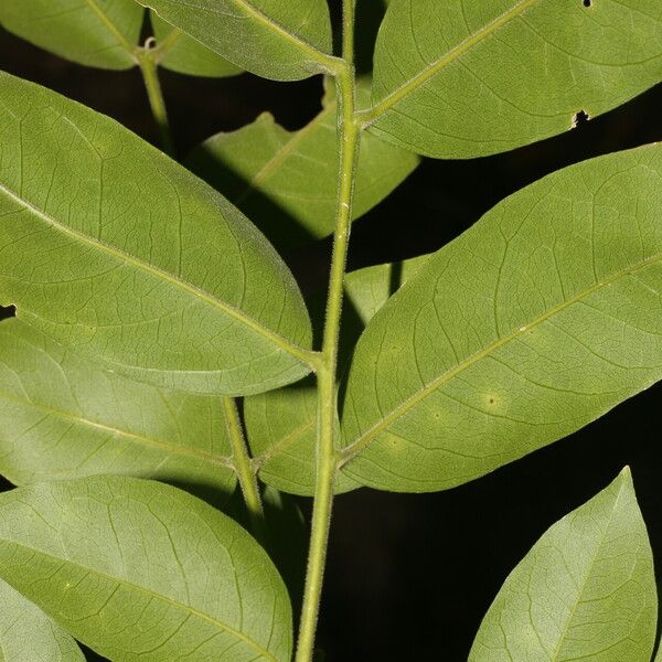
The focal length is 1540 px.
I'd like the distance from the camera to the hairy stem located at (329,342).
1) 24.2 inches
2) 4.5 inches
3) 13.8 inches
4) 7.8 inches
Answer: 4
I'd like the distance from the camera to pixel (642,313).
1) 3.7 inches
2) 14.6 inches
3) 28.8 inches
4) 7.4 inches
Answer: 4
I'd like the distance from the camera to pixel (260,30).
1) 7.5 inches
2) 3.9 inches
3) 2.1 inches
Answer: 1
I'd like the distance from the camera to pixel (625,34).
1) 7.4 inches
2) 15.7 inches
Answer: 1
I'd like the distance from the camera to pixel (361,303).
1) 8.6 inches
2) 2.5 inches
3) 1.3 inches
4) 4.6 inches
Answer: 1
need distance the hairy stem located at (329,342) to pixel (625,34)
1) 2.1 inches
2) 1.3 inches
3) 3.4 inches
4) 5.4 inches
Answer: 1
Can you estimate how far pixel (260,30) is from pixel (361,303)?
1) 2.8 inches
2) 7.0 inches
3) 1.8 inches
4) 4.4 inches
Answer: 3
